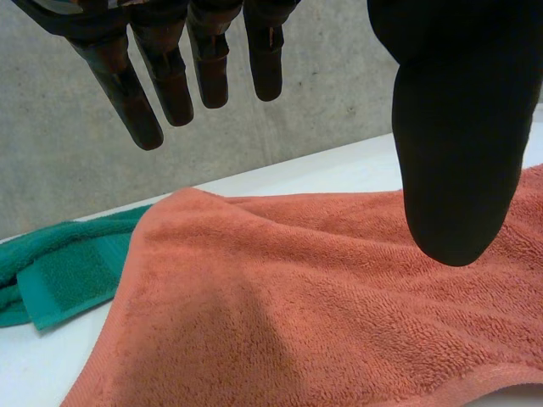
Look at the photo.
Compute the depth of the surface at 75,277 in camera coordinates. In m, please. 0.284 metres, roughly.
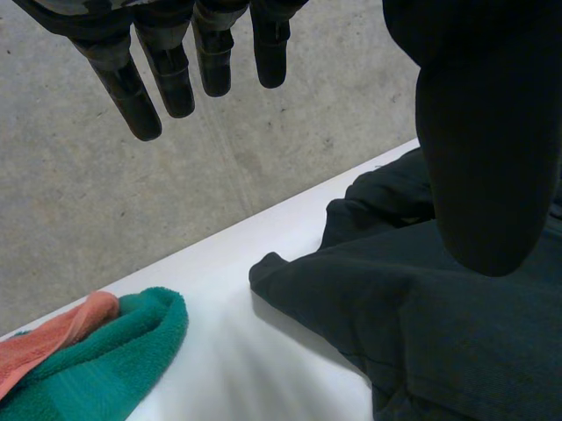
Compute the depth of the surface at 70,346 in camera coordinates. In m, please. 0.295 metres, roughly.
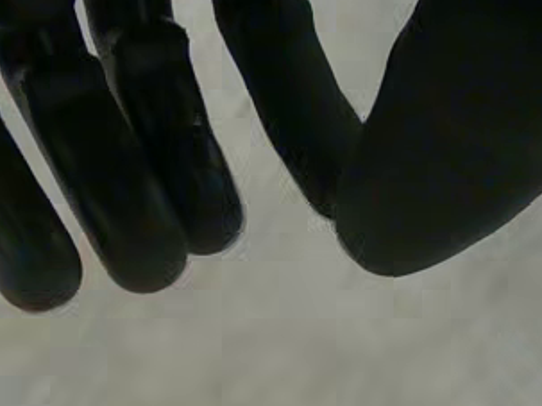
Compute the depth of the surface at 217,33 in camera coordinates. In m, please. 0.616 metres, roughly.
